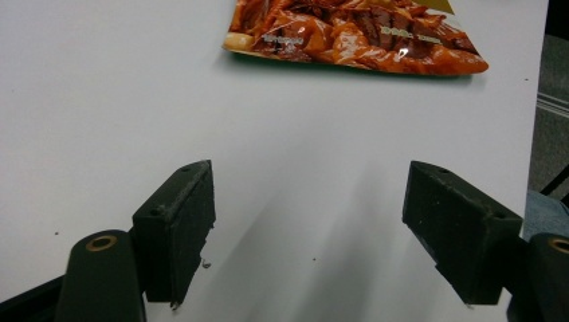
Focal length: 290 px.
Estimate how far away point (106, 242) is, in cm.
6.6
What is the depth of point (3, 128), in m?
0.15
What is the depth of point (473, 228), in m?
0.07
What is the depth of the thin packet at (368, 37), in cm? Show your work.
Physical span ≈ 16.4 cm
Endpoints: (226, 37), (467, 37)
Span in the image = 467 - 226 = 241 px
Depth = focal length × physical span / span in the image = 290 × 16.4 / 241 = 19.7 cm
